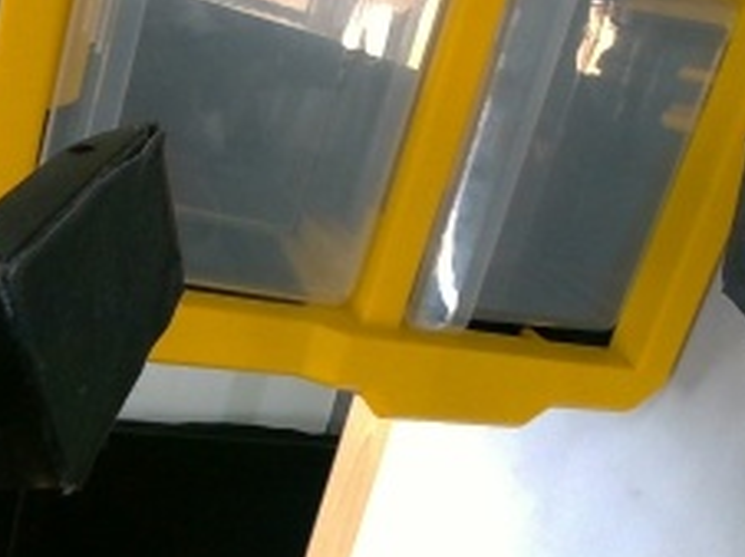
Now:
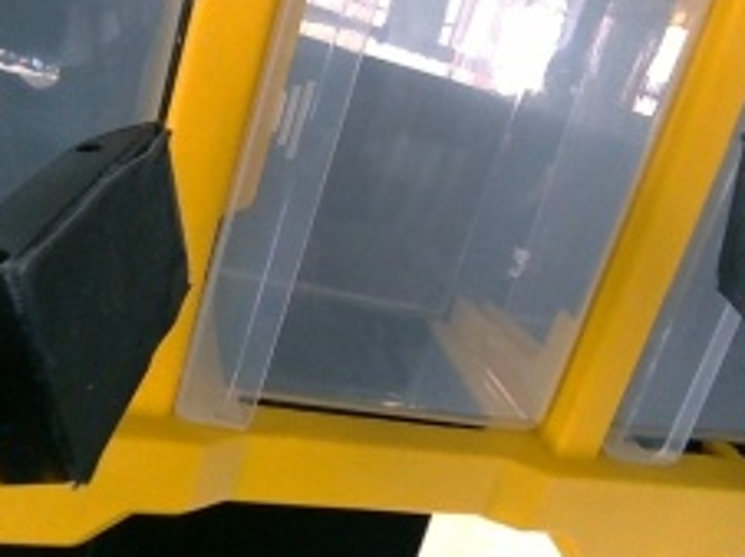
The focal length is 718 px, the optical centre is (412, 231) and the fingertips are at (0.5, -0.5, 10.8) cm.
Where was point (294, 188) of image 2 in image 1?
[104, 75]
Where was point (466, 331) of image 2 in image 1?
[308, 241]
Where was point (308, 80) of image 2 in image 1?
out of view
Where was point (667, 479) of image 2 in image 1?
[457, 344]
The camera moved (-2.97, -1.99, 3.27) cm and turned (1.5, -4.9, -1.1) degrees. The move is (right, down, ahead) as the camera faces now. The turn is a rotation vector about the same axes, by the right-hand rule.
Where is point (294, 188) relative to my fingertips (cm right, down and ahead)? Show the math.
Same point in image 1: (104, 75)
Lens distortion: small
With the camera's turn undone = (104, 75) rotated by (-1.5, 4.9, 1.1) degrees = (178, 94)
Disparity in x = 178 - 294 = -116 px
Pixels from centre = 178 - 412 = -234 px
Depth = (focal length * move right - pixels from centre * move ahead) / disparity = (718 * (-2.97) - (-234) * 3.27) / (-116) = (-2132.46 - (-765.18)) / (-116) = -1367.28 / (-116) = 11.8 cm
Right of the camera = (x - centre x) * depth / focal length = (294 - 412) * 11.8 / 718 = -1.9 cm
Down from the camera = (y - centre y) * depth / focal length = (188 - 231) * 11.8 / 718 = -0.7 cm
Offset = (right, down, depth) - fingertips = (-1.9, -0.7, 11.8) - (0.5, -0.5, 10.8) = (-2.4, -0.2, 1.0) cm
Would the fingertips close on that exact spot? maybe
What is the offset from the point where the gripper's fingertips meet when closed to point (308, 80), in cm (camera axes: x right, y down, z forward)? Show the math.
Same point in image 1: out of view, so can't triangulate
Estimated depth ~ 12.0 cm
Right of the camera = (x - centre x) * depth / focal length = (308 - 412) * 12.0 / 718 = -1.7 cm
Down from the camera = (y - centre y) * depth / focal length = (80 - 231) * 12.0 / 718 = -2.5 cm
Offset = (right, down, depth) - fingertips = (-1.7, -2.5, 12.0) - (0.5, -0.5, 10.8) = (-2.2, -2.0, 1.2) cm
Would the fingertips close on that exact spot? no
